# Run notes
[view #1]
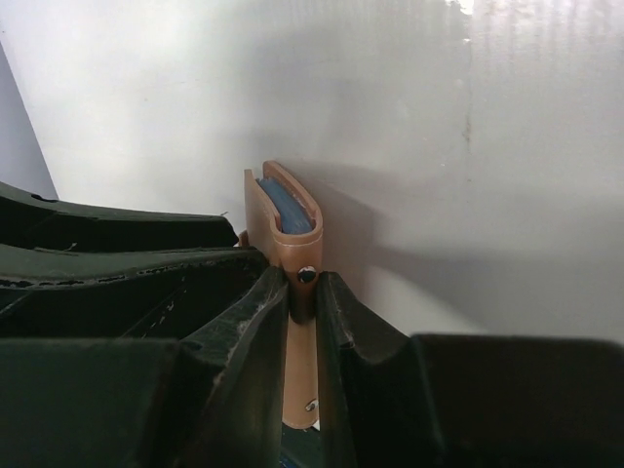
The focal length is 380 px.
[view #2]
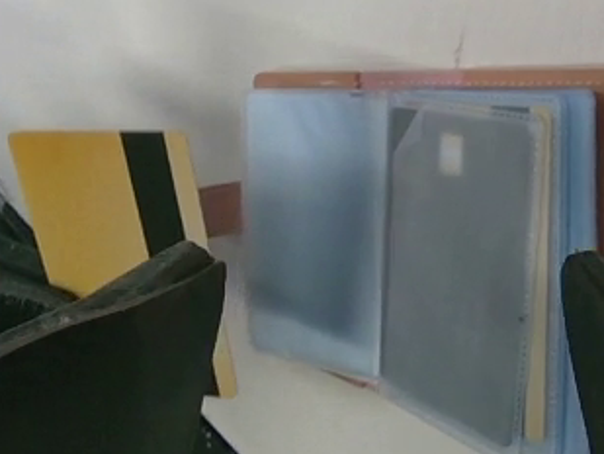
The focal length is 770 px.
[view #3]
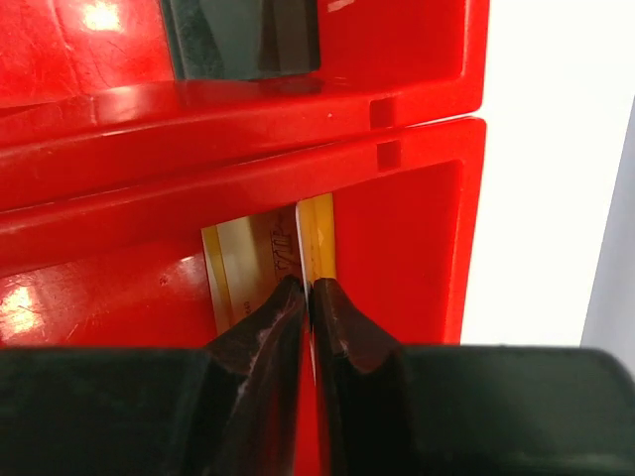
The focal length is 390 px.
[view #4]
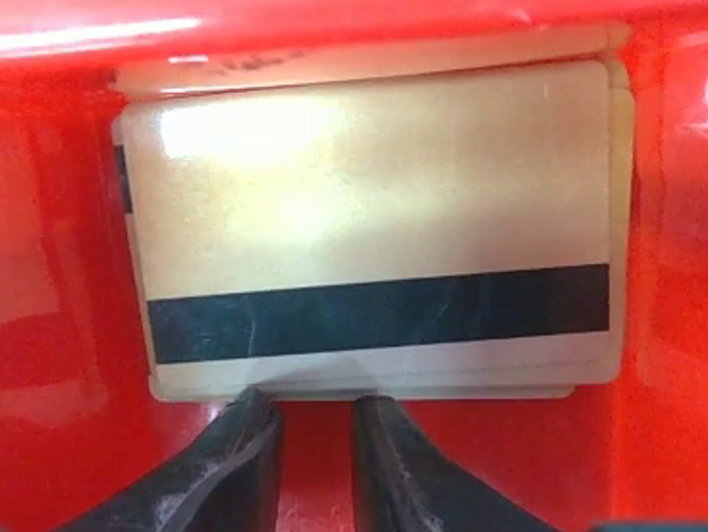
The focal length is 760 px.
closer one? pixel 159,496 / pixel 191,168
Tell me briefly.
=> Pixel 159,496, I think.
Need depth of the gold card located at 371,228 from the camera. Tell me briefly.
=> Close to 0.139 m.
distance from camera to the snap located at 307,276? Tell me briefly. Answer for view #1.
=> Roughly 0.132 m from the viewpoint.
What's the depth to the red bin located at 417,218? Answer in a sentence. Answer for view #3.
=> Its depth is about 0.127 m.
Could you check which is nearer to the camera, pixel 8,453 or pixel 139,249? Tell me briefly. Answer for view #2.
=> Pixel 8,453, by the look of it.
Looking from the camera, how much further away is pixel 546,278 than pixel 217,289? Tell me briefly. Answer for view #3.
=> Around 0.147 m, I think.
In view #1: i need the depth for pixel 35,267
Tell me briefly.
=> Close to 0.106 m.
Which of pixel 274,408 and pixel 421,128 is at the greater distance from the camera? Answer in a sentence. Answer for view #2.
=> Pixel 274,408 lies farther out.
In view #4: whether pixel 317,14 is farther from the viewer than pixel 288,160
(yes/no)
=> No
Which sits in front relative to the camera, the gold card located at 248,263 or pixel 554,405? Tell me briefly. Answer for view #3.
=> pixel 554,405
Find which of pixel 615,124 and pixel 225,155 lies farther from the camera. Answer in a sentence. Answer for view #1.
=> Pixel 225,155 lies farther out.
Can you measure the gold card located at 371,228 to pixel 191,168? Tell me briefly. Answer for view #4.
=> 0.034 m
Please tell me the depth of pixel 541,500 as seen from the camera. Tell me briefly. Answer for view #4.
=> 0.157 m or so.
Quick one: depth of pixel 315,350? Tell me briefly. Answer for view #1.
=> Somewhere near 0.153 m.
